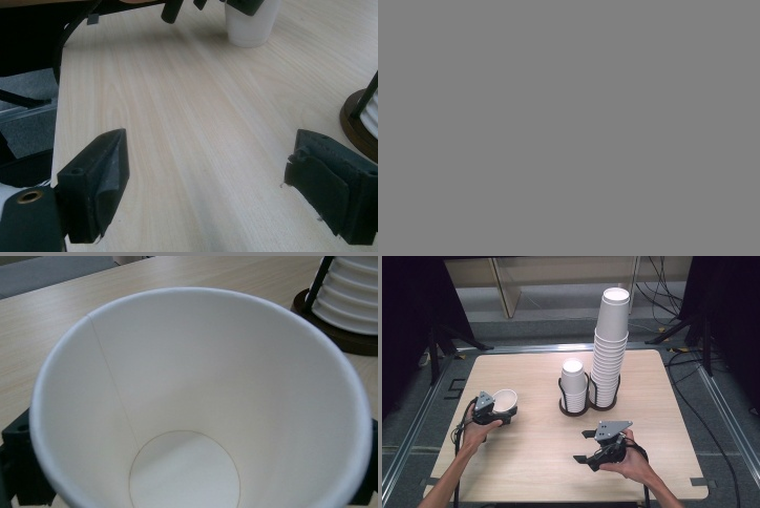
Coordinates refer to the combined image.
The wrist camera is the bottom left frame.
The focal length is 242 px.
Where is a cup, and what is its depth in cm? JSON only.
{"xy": [192, 408], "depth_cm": 13.0}
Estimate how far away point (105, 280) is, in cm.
33.5
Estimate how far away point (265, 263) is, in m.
0.347
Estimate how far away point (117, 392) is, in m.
0.103
